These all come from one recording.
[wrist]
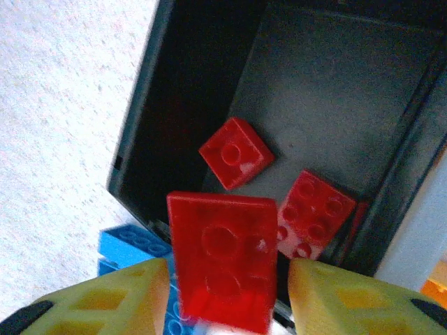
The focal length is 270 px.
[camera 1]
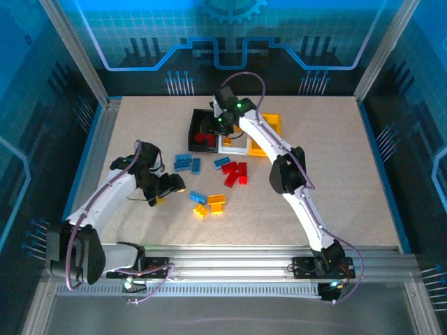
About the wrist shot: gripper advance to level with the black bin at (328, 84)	0.095 metres
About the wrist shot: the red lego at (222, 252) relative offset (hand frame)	left 0.002 metres; up 0.011 metres; back 0.003 metres
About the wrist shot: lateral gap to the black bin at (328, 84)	right 0.058 metres
